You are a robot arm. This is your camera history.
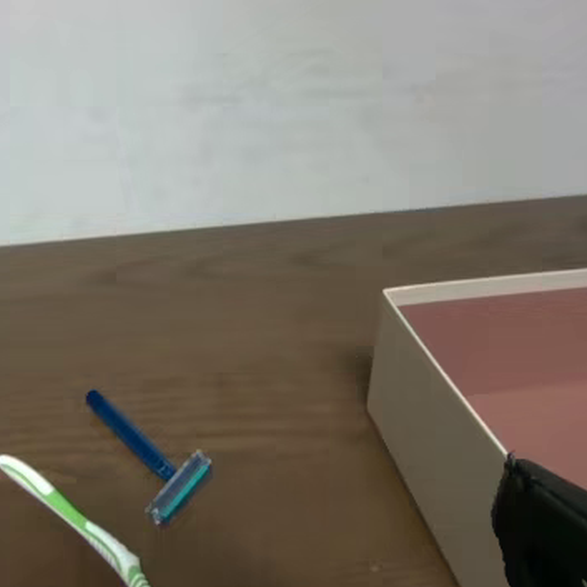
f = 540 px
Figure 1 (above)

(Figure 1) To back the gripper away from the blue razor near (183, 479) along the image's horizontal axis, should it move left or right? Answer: right
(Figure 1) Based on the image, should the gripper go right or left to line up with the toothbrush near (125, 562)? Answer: left
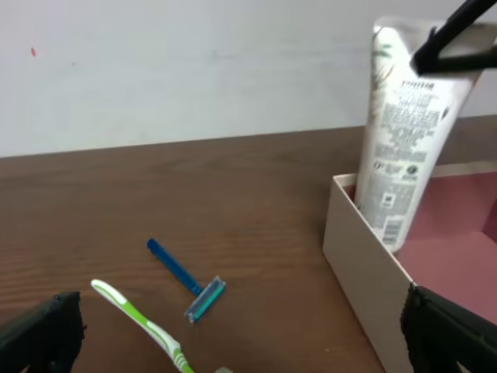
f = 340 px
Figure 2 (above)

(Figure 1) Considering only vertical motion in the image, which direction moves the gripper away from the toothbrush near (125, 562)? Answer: up
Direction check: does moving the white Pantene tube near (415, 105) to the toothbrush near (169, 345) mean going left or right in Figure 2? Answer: left
